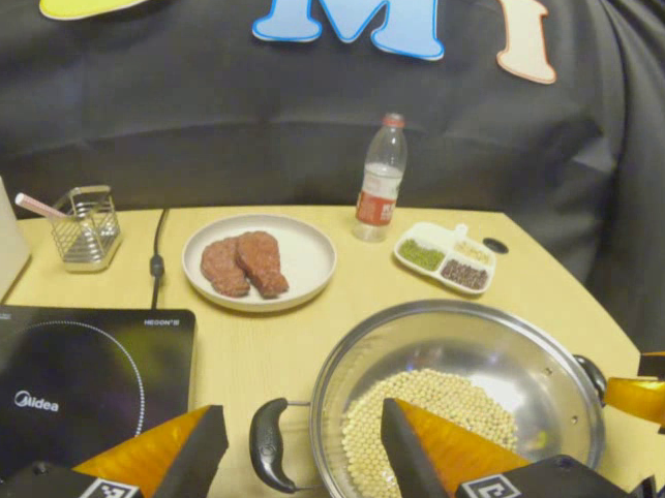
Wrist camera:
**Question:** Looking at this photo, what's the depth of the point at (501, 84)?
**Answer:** Approx. 54.1 cm

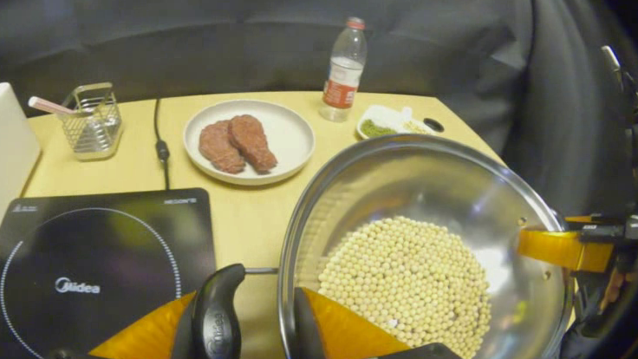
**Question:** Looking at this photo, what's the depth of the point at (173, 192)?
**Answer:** Approx. 29.0 cm

